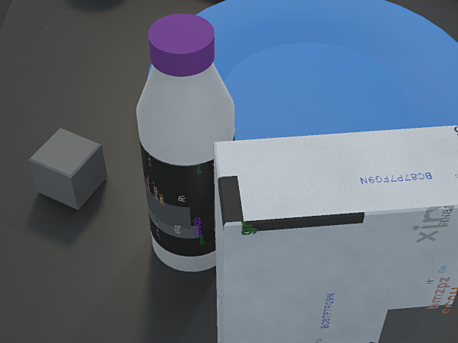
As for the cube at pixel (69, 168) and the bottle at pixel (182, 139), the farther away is the cube.
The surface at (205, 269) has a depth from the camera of 43.0 cm.
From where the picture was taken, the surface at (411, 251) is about 25.9 cm away.
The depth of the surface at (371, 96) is 52.7 cm.
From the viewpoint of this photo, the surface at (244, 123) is 50.7 cm away.
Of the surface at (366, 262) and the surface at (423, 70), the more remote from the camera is the surface at (423, 70).
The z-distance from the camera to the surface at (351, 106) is 51.9 cm.
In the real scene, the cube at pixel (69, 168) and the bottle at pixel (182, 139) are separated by 11.8 cm, point to point.
